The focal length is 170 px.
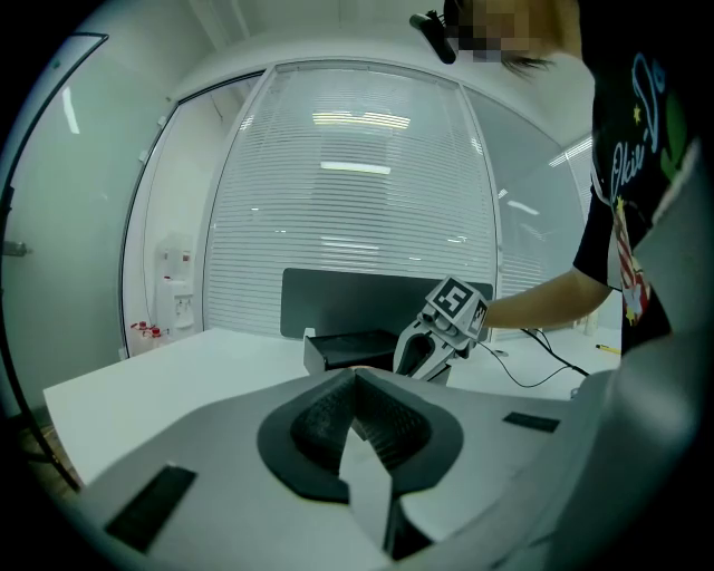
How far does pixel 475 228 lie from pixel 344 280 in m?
0.593

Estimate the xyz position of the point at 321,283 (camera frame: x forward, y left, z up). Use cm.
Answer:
(53.5, 10.7, -0.9)

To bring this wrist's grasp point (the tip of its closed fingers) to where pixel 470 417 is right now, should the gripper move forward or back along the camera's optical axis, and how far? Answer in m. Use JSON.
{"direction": "back", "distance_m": 0.071}

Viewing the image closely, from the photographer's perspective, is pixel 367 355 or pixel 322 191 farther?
pixel 322 191

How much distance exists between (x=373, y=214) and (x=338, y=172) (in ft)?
0.730

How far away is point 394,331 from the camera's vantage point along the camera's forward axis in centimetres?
55.0

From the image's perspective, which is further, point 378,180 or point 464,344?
point 378,180

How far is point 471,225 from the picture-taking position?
605 millimetres

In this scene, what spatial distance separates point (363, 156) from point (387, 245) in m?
0.389

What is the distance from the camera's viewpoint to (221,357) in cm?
34.8

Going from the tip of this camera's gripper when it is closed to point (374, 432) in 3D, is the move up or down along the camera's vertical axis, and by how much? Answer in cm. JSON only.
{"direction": "down", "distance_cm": 3.2}

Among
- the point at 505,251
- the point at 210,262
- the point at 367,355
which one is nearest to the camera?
the point at 367,355

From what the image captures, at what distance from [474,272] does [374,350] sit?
53.6cm

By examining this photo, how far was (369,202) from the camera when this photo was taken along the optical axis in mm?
589

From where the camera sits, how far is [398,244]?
1.938 ft

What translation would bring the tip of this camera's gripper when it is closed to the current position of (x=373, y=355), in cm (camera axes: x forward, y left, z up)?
(23.7, -3.1, -10.9)

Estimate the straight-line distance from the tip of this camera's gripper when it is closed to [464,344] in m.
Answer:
0.197

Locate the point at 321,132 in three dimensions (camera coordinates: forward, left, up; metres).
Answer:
(0.587, 0.145, 0.652)

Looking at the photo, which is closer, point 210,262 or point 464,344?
point 464,344

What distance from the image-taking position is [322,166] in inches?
22.99

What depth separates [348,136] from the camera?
59.2cm

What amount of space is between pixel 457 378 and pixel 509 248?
2.133 feet

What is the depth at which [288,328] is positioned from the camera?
1.734 feet

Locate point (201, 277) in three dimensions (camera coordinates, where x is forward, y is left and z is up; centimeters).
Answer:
(53.8, 61.7, 1.5)

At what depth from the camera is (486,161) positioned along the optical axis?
60.4 cm

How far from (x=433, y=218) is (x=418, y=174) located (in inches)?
7.79

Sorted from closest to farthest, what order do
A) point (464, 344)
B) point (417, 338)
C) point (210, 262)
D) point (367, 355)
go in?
point (464, 344)
point (417, 338)
point (367, 355)
point (210, 262)
